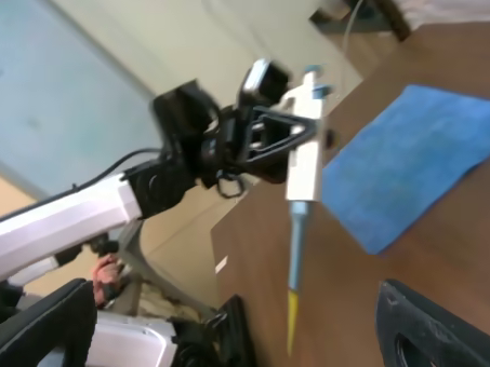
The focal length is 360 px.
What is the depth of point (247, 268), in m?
0.777
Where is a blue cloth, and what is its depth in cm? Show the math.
Position in the image: (441, 128)
Edges: (338, 218), (474, 98)
Span in the image = √((474 − 338)² + (218 − 98)²) = 181 px
True span ≈ 30.6 cm
Depth = focal length × true span ÷ span in the image = 360 × 30.6 ÷ 181 = 60.9 cm
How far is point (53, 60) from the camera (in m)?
1.372
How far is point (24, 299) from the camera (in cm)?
41.7
